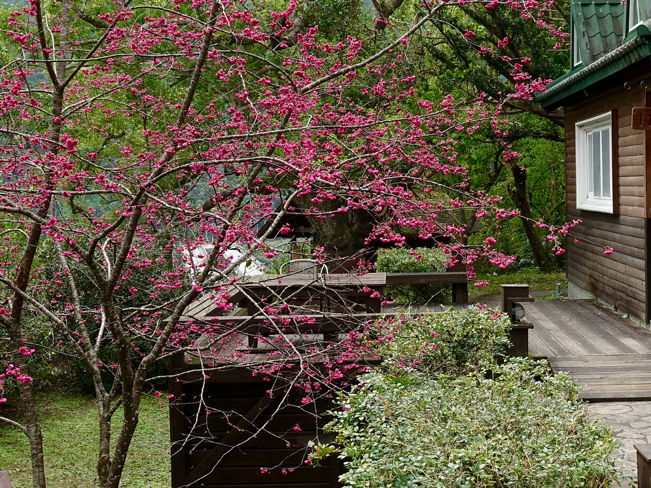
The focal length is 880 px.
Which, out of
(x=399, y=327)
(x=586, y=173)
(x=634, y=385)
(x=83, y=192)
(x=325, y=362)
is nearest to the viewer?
(x=83, y=192)

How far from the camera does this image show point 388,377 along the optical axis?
18.1 feet

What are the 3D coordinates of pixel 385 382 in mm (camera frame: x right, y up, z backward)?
(353, -808, -5196)

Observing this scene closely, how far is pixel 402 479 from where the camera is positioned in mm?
3591

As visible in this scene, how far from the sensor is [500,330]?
7475 millimetres

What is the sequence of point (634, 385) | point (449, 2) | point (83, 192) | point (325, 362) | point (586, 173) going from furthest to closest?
1. point (586, 173)
2. point (634, 385)
3. point (325, 362)
4. point (449, 2)
5. point (83, 192)

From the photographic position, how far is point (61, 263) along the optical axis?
18.0ft

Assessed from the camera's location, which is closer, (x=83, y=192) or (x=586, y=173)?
(x=83, y=192)

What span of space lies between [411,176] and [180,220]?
4.11ft

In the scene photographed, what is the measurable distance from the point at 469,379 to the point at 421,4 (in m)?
2.12

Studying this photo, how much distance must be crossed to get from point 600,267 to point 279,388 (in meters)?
8.36

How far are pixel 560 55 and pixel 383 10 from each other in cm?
723

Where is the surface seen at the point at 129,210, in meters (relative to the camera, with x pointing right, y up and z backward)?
(-0.92, 0.16, -4.15)

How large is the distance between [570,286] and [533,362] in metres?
7.92

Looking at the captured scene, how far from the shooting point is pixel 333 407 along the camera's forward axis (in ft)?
22.0

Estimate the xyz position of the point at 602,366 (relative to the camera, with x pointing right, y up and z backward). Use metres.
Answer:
(2.83, -1.25, -9.01)

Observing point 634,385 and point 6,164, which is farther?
point 634,385

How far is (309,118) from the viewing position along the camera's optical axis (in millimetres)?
5032

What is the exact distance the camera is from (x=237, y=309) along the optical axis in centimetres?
737

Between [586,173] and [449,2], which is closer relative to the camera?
[449,2]

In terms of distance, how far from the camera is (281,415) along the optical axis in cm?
672

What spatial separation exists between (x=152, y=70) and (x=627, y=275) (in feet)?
27.2

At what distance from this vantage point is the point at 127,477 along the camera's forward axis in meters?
10.3
